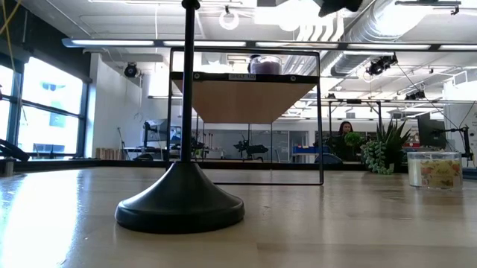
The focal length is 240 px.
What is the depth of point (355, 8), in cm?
42.6
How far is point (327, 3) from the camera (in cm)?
38.0
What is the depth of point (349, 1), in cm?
38.1
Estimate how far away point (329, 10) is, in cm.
37.7
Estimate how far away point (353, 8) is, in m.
0.43
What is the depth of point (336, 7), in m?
0.38
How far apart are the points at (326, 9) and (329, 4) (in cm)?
0.9
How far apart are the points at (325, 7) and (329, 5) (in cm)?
0.7
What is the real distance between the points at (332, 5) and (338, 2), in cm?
1.1
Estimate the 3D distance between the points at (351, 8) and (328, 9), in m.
0.09
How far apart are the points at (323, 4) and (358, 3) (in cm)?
7.9
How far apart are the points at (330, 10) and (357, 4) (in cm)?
7.6
